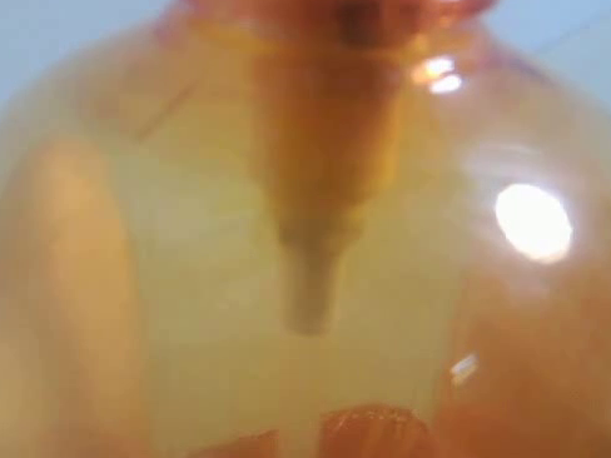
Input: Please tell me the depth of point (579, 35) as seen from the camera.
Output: approximately 441 millimeters
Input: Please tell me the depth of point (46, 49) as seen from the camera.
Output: approximately 344 millimeters
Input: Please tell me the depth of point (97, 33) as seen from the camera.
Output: approximately 346 millimeters
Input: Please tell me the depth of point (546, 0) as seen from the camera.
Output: approximately 417 millimeters
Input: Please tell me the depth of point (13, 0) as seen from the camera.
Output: approximately 324 millimeters
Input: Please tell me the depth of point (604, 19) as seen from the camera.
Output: approximately 439 millimeters
